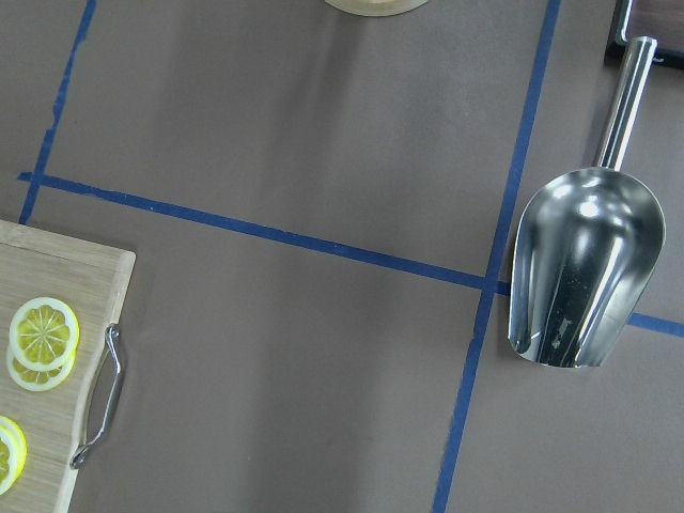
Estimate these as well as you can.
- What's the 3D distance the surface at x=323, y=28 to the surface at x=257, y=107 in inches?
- 3.5 inches
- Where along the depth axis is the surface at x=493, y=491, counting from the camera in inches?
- 14.6 inches
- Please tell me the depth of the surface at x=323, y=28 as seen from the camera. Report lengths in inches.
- 16.8 inches
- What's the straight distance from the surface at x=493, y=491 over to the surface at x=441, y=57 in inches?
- 13.6 inches
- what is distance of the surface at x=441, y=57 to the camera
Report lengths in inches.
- 16.2 inches
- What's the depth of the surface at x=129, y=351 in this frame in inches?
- 16.2 inches
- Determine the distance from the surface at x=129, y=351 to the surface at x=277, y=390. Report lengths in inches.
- 5.1 inches
